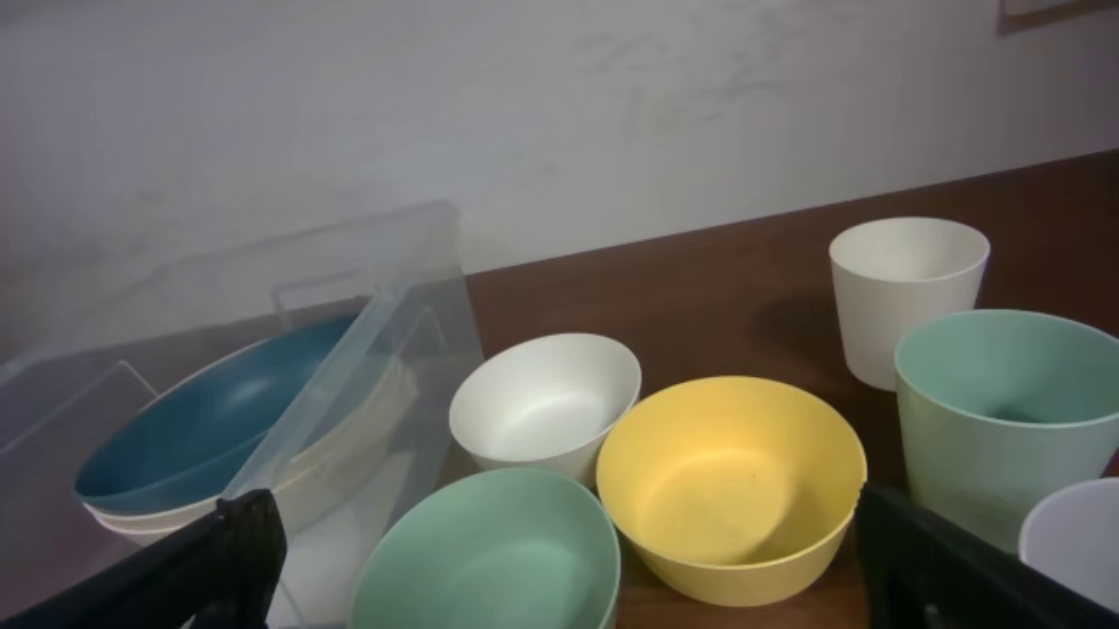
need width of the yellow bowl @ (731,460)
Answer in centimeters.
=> Approximately 11.7 cm
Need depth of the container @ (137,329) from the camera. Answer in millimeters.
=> Approximately 443 mm
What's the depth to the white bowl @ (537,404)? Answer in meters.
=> Approximately 0.402 m
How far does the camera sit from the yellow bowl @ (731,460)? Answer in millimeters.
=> Approximately 318 mm
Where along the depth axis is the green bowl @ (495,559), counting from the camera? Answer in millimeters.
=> Approximately 297 mm
